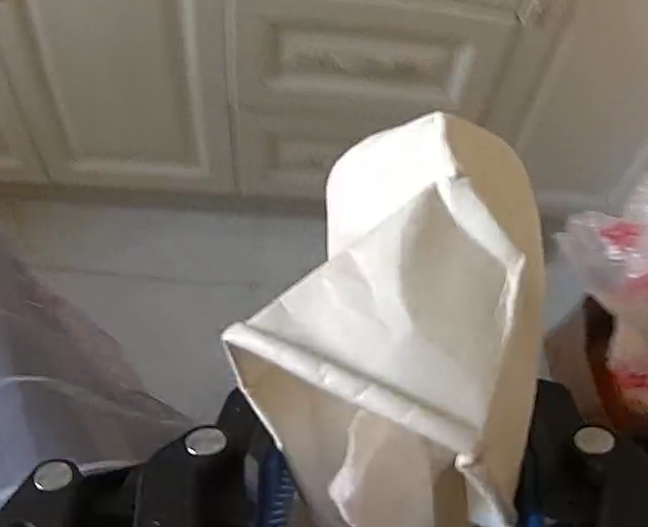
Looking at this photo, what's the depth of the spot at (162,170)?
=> About 0.943 m from the camera.
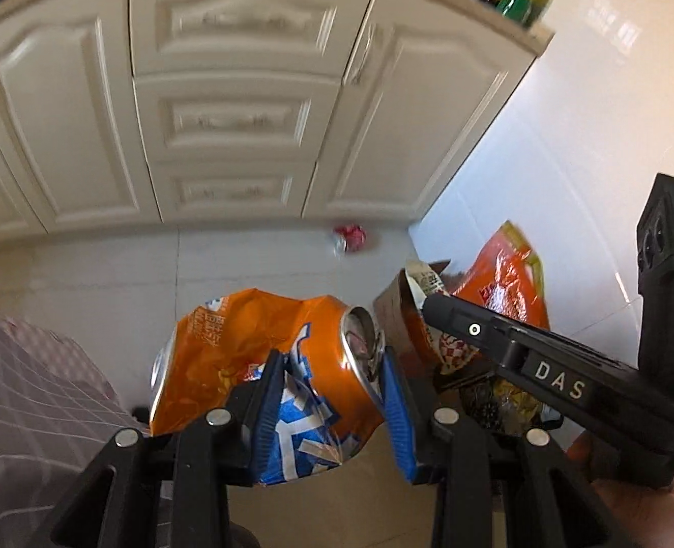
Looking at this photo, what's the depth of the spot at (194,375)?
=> About 0.121 m from the camera.
